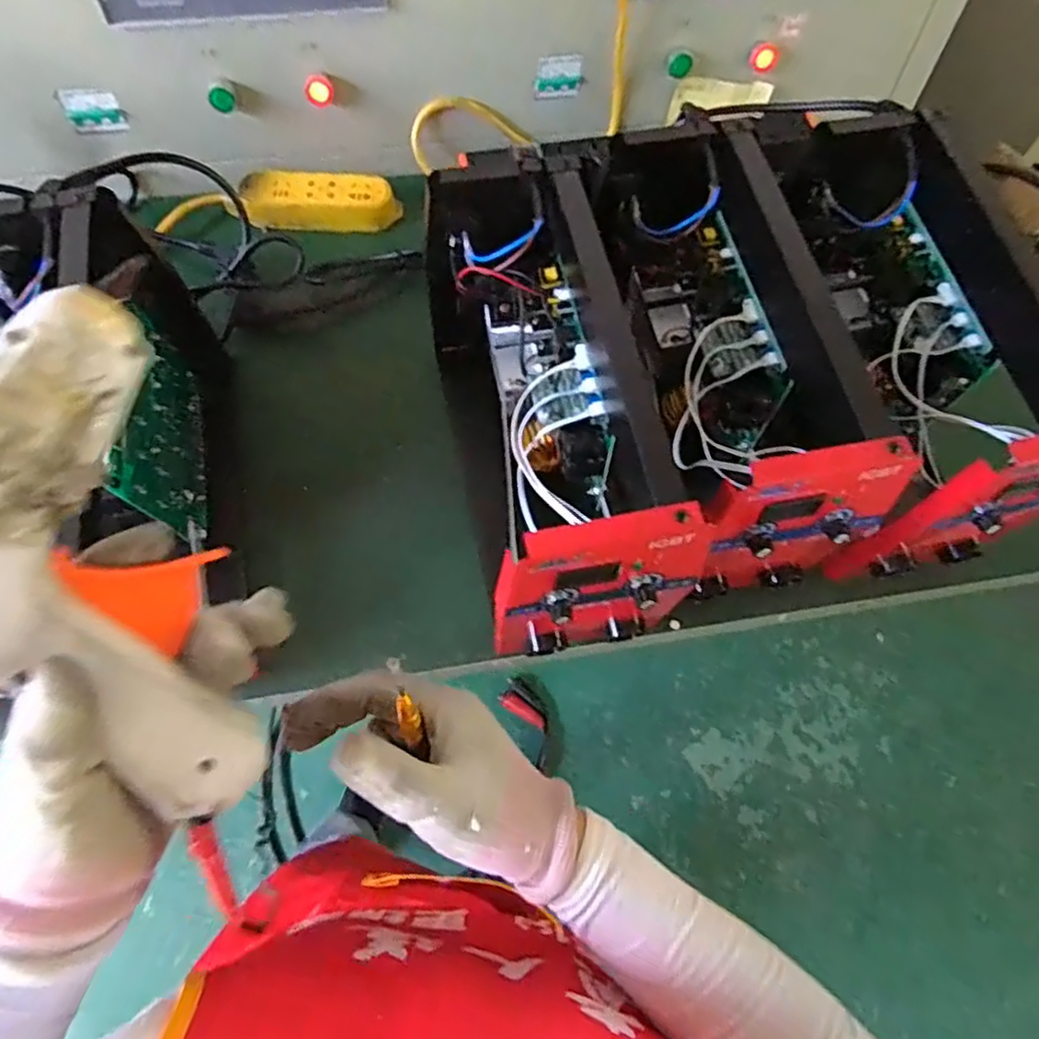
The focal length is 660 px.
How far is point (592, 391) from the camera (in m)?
0.492
